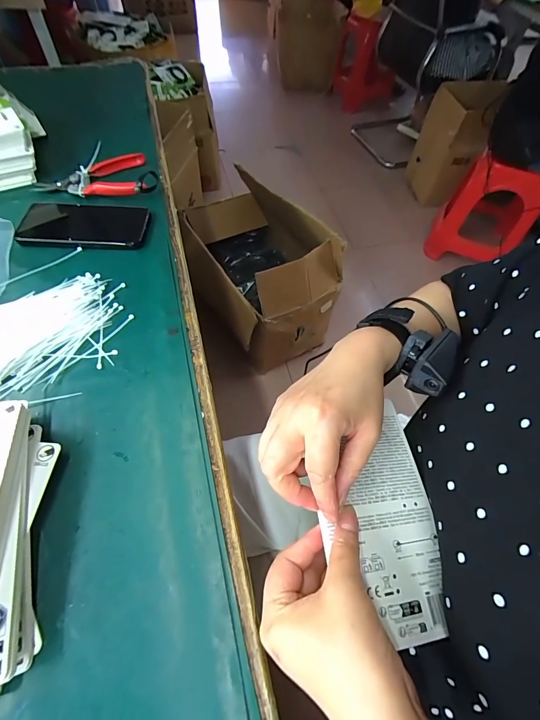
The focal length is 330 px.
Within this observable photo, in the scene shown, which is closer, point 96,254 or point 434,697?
point 434,697

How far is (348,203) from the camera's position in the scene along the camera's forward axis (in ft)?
5.887

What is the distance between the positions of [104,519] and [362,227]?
5.764 feet

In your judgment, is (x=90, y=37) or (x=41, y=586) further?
(x=90, y=37)

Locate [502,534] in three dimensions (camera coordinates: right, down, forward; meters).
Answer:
(0.133, 0.100, 0.191)

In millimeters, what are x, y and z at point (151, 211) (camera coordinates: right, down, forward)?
(-163, -204, 456)

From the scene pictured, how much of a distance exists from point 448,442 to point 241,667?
0.694 ft

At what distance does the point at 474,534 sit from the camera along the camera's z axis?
205 mm

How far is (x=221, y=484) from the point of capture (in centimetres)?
28.4

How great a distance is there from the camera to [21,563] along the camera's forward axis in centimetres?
24.0

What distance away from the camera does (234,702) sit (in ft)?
0.693

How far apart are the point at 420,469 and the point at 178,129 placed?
1.373m

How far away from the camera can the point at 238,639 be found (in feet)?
0.750

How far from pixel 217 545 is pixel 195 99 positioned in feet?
5.473

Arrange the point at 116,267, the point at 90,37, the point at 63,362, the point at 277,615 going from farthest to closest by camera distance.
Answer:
the point at 90,37
the point at 116,267
the point at 63,362
the point at 277,615

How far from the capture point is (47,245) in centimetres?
41.7

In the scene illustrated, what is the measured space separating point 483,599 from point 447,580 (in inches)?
1.18

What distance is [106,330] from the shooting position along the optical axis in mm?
358

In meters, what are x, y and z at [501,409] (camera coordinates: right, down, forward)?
(0.155, 0.033, 0.222)

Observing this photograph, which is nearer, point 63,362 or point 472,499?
point 472,499

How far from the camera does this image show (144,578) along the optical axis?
246 millimetres

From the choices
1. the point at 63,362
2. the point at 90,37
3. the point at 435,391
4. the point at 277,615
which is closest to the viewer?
the point at 277,615

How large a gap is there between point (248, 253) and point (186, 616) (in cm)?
124.2
